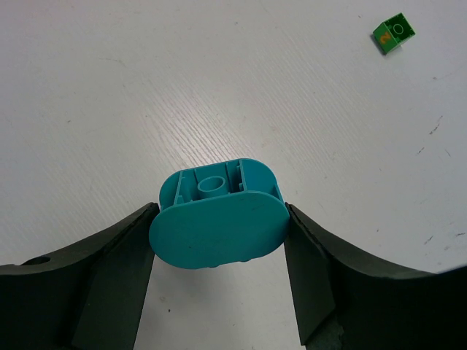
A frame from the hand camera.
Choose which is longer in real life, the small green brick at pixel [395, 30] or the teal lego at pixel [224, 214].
teal lego

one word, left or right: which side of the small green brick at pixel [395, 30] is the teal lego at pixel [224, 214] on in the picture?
left

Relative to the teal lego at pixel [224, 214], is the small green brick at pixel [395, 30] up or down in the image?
up

